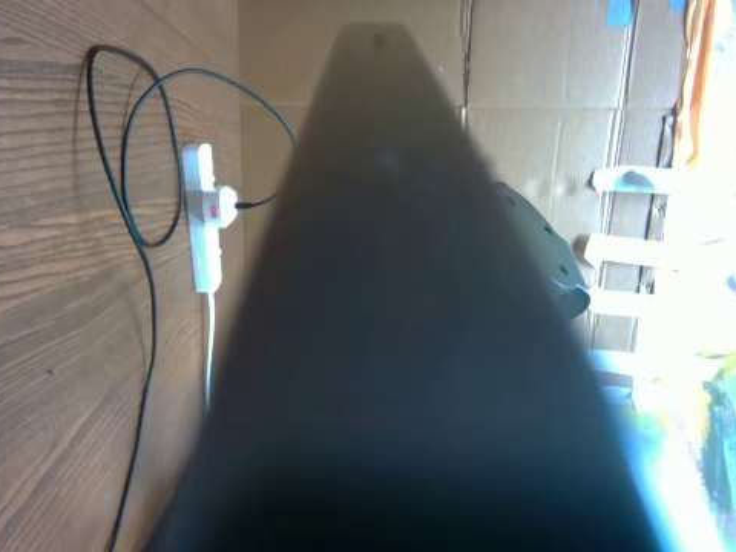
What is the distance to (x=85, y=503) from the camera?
0.390 meters

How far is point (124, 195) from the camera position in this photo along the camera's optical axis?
455 mm

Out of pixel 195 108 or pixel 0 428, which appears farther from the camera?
pixel 195 108

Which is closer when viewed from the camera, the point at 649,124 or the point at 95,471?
the point at 95,471

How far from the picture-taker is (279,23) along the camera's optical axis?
95.0cm

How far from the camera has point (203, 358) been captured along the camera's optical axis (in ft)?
2.342

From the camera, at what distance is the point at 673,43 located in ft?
3.223

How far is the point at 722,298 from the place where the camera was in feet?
3.608

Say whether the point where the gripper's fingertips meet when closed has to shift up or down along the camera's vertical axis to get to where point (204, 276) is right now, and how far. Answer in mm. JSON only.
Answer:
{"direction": "up", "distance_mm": 33}

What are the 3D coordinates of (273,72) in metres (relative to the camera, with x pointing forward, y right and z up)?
(0.969, -0.187, 0.401)

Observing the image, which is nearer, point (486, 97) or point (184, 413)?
point (184, 413)

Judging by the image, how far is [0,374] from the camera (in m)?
0.289

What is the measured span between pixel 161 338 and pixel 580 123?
0.871 meters

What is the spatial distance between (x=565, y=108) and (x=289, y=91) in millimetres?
539

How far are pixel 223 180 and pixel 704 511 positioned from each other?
130.6 cm

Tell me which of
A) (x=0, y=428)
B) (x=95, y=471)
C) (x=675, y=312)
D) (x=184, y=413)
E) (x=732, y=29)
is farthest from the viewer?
(x=675, y=312)

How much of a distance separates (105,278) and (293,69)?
687mm

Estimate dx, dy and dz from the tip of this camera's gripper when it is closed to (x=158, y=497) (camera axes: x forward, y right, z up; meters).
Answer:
(0.455, -0.231, -0.221)

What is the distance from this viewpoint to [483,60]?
0.974 m

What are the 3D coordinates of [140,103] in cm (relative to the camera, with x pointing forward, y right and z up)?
(46.7, -22.2, 16.8)

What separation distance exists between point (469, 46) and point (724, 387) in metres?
0.917

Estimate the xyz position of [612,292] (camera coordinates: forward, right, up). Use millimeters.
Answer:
(1086, 509, -34)

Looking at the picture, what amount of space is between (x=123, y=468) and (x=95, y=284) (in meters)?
0.187

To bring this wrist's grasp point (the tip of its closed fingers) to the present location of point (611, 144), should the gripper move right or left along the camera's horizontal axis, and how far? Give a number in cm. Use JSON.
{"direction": "right", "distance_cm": 48.2}

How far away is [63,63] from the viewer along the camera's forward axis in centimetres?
35.3

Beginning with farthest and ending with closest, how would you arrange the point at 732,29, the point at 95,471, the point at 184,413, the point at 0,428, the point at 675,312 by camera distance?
the point at 675,312
the point at 732,29
the point at 184,413
the point at 95,471
the point at 0,428

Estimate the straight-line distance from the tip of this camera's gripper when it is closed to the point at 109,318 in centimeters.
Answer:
40.2
